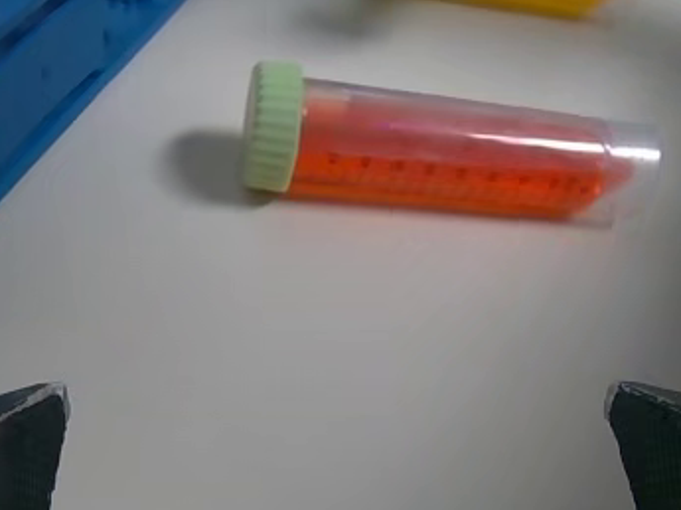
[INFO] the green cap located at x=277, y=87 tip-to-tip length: 34 millimeters
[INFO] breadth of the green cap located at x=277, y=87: 15 millimeters
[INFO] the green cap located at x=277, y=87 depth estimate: 205 millimeters
